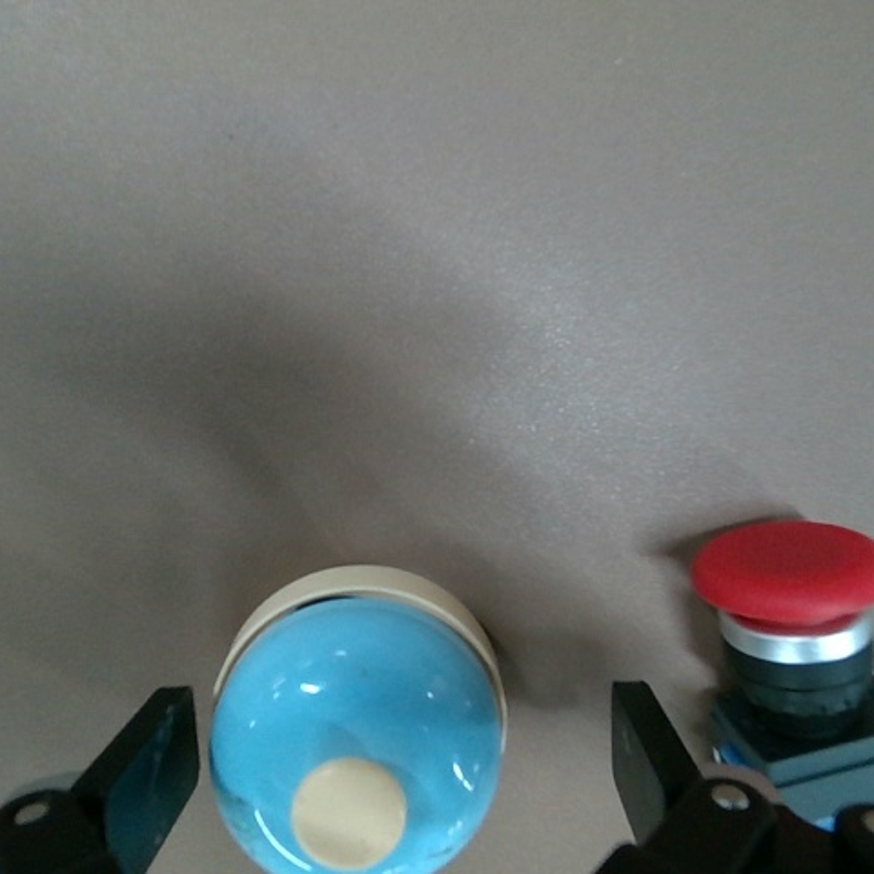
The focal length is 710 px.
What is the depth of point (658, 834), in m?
0.09
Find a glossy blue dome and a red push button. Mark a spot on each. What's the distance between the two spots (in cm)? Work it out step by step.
Glossy blue dome: pixel (355, 678), depth ≈ 12.8 cm
Red push button: pixel (803, 574), depth ≈ 13.4 cm
Gap across the image ≈ 8.7 cm
Depth gap = 13.4 − 12.8 = 0.6 cm
Straight-line distance = √(gap across the image² + depth gap²) = √(8.7² + 0.6²) = 8.7 cm
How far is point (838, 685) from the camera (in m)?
0.13
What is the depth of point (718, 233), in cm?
15.1
